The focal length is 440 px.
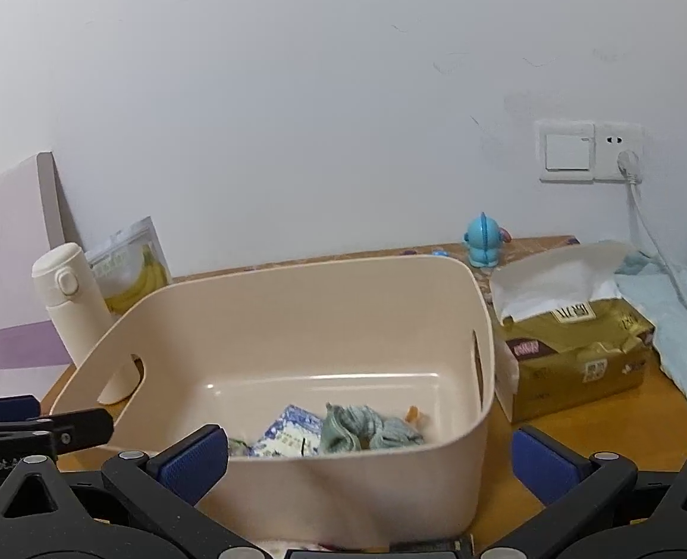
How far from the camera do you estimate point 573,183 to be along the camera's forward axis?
1.888 feet

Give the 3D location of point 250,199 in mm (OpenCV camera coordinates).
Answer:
(-140, -122, 653)

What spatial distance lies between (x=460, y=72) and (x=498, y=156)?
130 mm

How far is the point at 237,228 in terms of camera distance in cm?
67.9

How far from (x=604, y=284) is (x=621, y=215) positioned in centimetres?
33.6

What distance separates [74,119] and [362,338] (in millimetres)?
618

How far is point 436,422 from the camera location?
340 millimetres

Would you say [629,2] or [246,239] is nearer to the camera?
[629,2]

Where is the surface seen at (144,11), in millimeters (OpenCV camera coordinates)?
(-302, -407, 528)

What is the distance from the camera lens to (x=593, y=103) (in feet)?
1.70

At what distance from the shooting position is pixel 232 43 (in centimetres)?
54.7

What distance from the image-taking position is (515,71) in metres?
0.52

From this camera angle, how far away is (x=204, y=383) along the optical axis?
0.43m

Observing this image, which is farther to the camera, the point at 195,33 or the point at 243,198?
the point at 243,198

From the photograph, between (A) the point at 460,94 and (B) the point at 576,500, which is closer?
(B) the point at 576,500

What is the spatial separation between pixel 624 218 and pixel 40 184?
95.1cm

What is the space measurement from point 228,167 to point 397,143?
0.814ft

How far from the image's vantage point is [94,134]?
62.7 centimetres

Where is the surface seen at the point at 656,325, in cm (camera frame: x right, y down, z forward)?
(31.6, 3.9, 36.8)

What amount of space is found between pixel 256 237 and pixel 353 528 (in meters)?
0.52

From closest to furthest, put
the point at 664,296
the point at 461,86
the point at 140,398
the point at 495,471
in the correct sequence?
the point at 495,471 → the point at 140,398 → the point at 664,296 → the point at 461,86

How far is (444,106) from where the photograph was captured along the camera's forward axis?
558 millimetres

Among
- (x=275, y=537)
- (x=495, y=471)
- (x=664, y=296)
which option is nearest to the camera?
(x=275, y=537)
